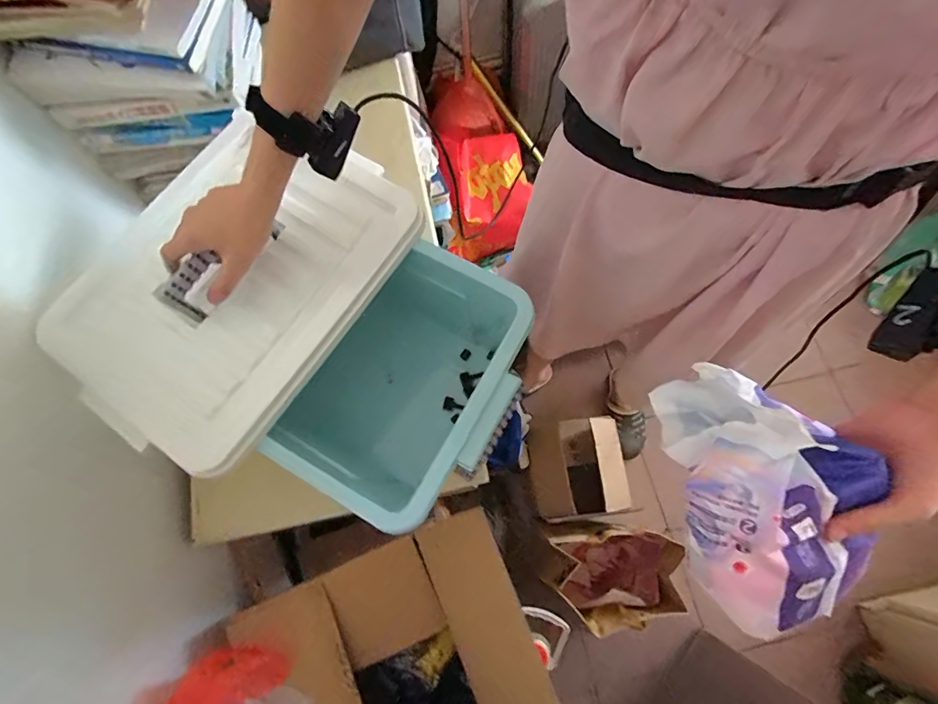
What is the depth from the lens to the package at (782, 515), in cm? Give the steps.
Edges: (752, 380), (754, 638)
Physical span across the view: about 21.2 cm
Span in pixels = sqrt((754 - 752)^2 + (638 - 380)^2) = 258 px
Focal length: about 440 px
Depth = focal length * physical span / span in pixels = 440 * 21.2 / 258 = 36.2 cm
